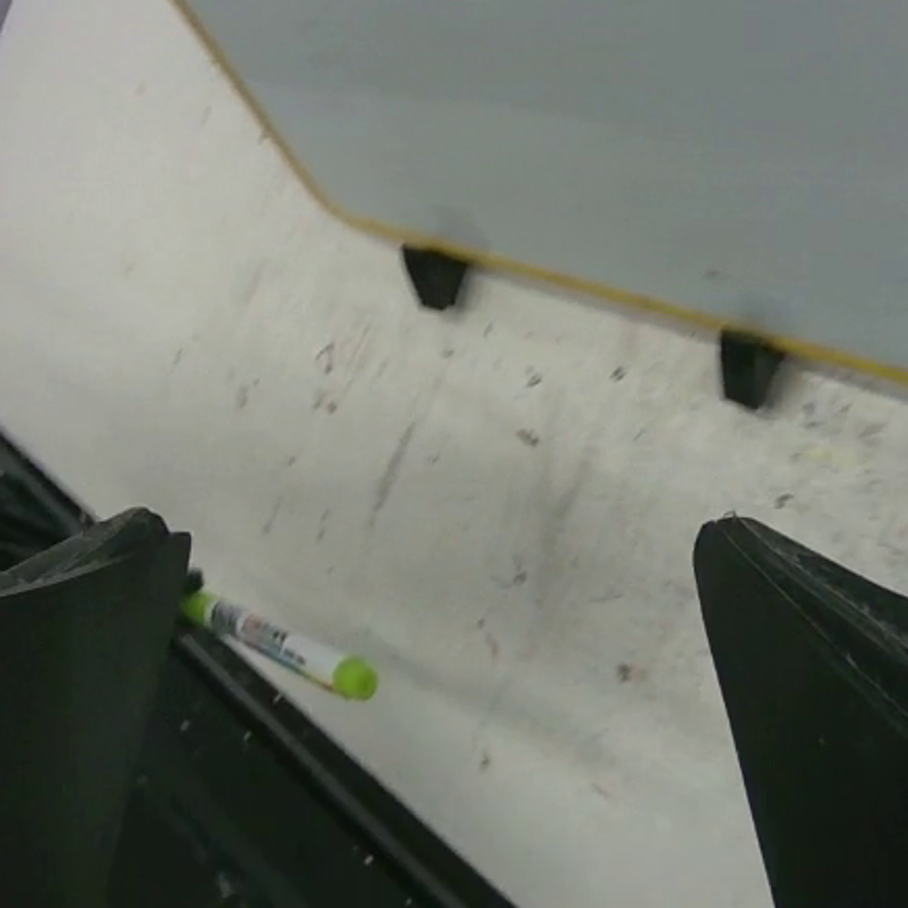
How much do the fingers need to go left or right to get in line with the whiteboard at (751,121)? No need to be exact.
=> Right: 74 mm
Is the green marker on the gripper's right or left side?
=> Left
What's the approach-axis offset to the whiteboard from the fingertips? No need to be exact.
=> 110 mm
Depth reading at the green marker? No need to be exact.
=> 277 mm
